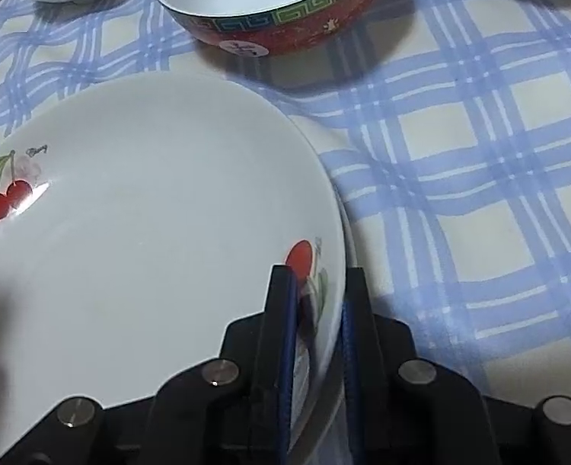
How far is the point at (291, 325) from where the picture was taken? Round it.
4 in
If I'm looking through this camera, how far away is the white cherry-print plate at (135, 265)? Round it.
7 in
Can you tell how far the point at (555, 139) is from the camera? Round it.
6 in
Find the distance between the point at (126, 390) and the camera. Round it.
6 in
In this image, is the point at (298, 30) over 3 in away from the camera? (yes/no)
Yes
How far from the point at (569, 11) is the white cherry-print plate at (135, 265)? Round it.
9 in
